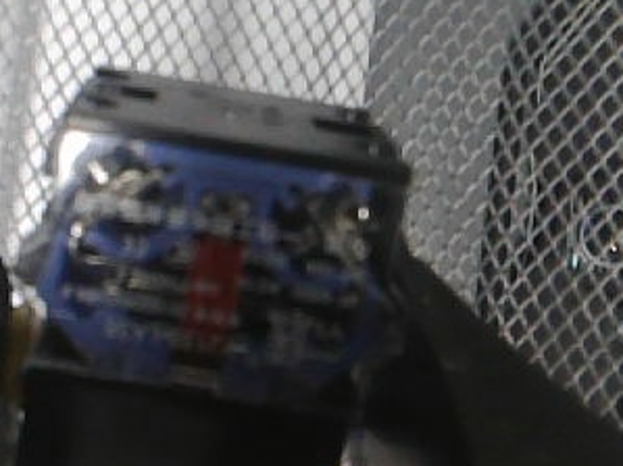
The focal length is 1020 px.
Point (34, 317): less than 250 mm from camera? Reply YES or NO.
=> YES
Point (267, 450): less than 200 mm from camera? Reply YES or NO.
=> YES
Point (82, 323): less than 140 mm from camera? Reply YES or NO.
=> YES
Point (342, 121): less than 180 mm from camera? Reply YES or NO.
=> YES
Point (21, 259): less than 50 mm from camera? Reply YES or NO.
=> NO
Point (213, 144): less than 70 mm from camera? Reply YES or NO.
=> NO
